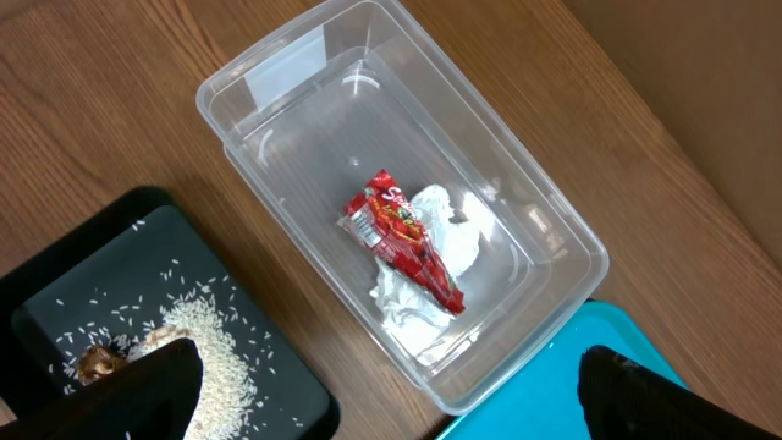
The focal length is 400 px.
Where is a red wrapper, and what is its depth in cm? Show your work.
Location: (381, 221)
Endpoints: (359, 193), (455, 284)
Size in the image = sqrt((455 - 359)**2 + (284 - 193)**2) = 132 px
True size ~ 11.3 cm
Depth = focal length * true size / size in the image = 400 * 11.3 / 132 = 34.2 cm
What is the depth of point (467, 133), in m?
0.378
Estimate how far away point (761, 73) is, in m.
0.367
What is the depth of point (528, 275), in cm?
41.6
